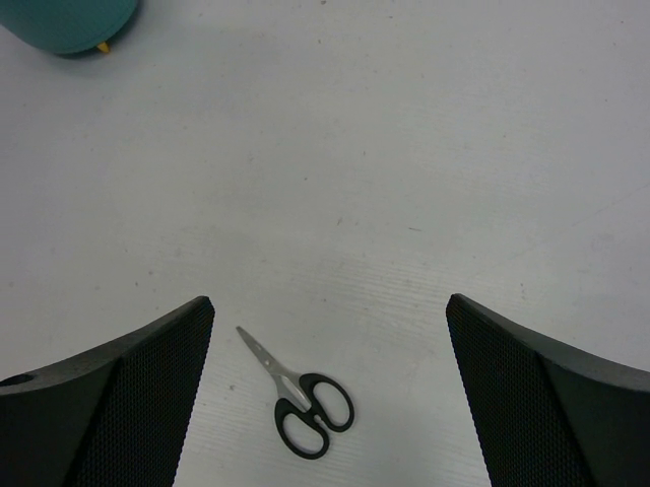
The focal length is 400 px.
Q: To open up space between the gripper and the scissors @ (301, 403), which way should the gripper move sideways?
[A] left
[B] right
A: B
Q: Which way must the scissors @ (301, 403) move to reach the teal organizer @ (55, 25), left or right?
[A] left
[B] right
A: A
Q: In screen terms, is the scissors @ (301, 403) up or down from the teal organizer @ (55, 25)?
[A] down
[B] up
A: A
